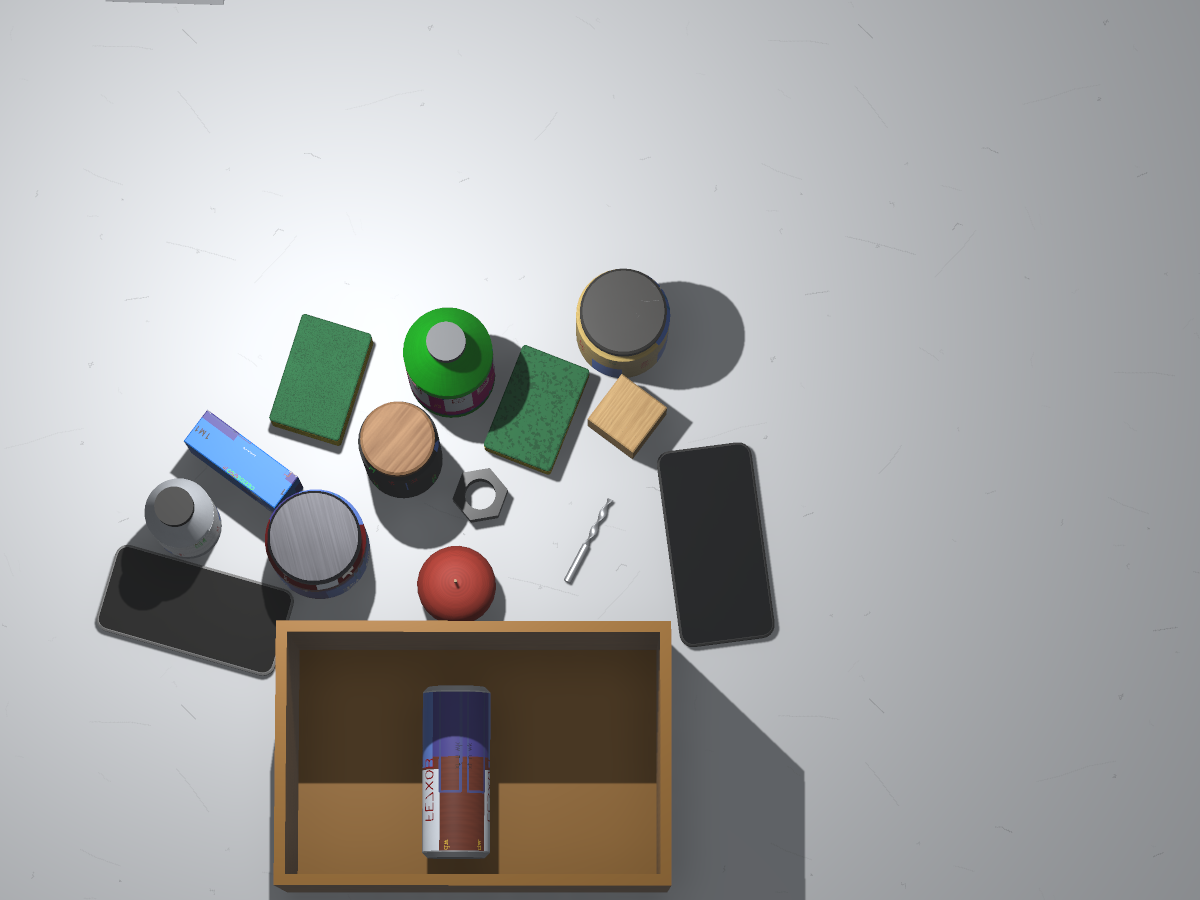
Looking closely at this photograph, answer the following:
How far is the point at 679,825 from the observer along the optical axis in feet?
12.23

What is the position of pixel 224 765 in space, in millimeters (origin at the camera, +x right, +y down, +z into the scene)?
(-297, 250, 3733)

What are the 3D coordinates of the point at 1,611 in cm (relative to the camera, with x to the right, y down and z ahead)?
(-47.6, 12.8, 374.7)

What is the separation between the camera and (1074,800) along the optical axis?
3733 mm

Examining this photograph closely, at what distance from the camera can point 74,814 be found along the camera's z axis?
3.73 meters

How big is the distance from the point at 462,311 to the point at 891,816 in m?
0.53

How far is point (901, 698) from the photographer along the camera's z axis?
3.74 meters

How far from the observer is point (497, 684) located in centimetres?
373.9

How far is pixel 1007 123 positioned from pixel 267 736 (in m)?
0.77

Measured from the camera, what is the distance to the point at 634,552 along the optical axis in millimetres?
3756

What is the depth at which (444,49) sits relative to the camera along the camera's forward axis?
149.84 inches

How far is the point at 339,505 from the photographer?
11.998 ft

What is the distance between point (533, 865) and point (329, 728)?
195 millimetres

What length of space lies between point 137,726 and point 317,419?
0.28 m
